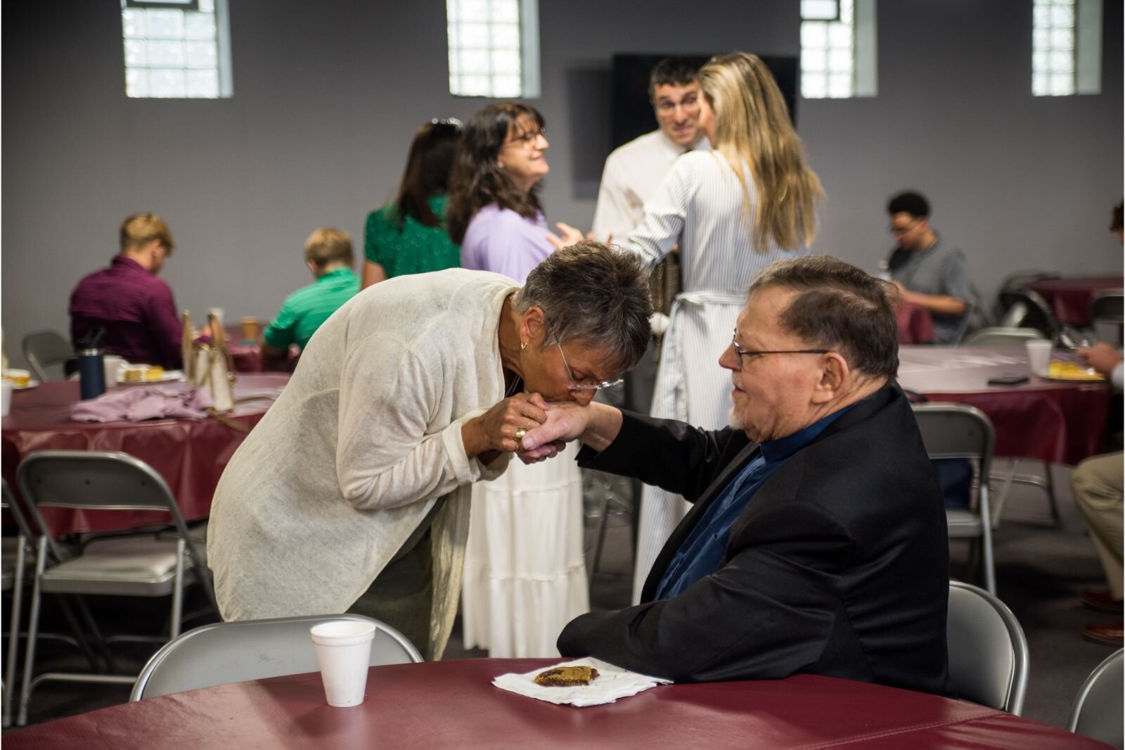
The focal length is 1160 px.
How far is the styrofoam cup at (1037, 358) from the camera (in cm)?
414.8
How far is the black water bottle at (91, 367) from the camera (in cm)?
380.7
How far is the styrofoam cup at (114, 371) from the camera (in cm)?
440.6
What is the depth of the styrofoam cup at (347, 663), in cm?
139.6
